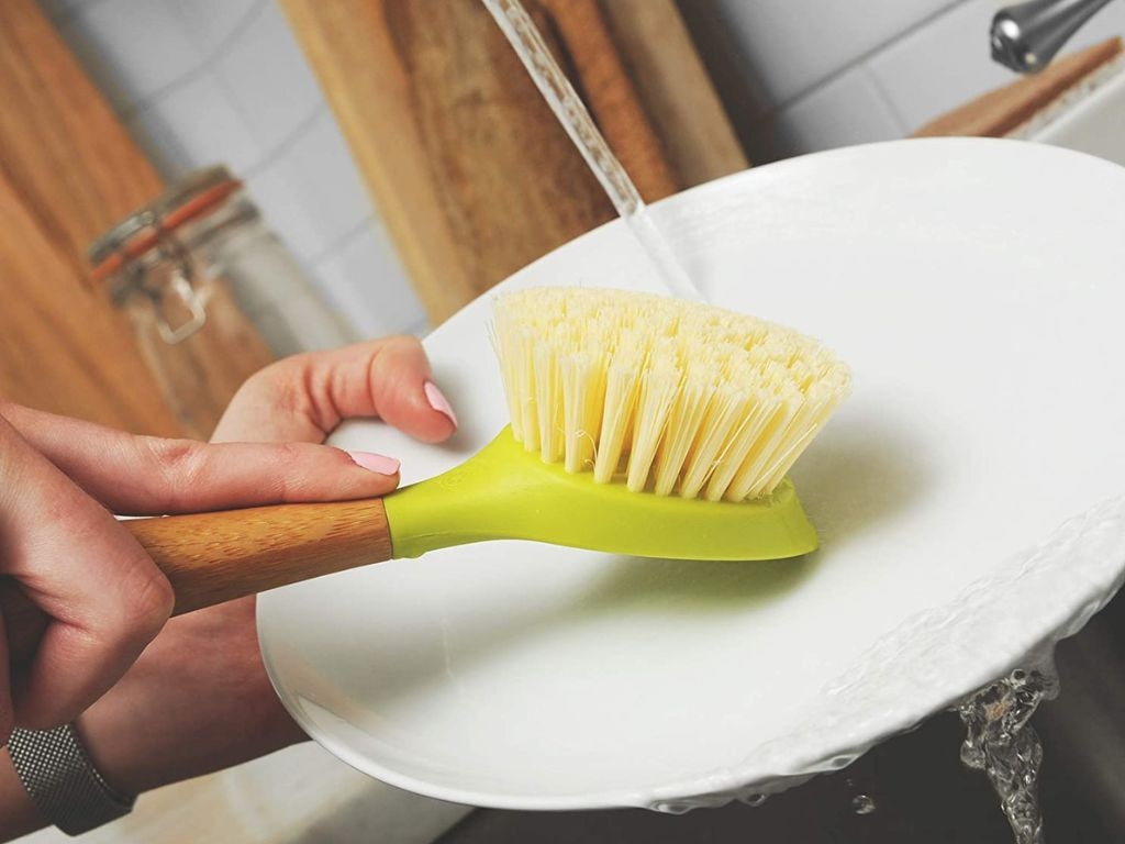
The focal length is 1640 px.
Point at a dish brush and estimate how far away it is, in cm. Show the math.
Location: (570, 451)
Endpoints: (159, 563), (846, 377)
Span in pixels = √((846 - 159)² + (563 - 377)²) = 712 px
Physical span ≈ 19.1 cm
Distance = focal length · physical span / span in pixels = 1640 · 19.1 / 712 = 44.0 cm
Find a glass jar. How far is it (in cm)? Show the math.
Location: (208, 292)
Endpoints: (152, 202), (255, 369)
Span in pixels = √((255 - 152)² + (369 - 202)²) = 196 px
Physical span ≈ 10.1 cm
Distance = focal length · physical span / span in pixels = 1640 · 10.1 / 196 = 84.5 cm
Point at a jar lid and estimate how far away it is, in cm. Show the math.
Location: (159, 219)
Endpoints: (92, 265), (230, 171)
Span in pixels = √((230 - 92)² + (265 - 171)²) = 167 px
Physical span ≈ 8.0 cm
Distance = focal length · physical span / span in pixels = 1640 · 8.0 / 167 = 78.6 cm
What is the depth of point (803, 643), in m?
0.424
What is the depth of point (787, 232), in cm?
52.7
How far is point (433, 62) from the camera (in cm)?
67.8
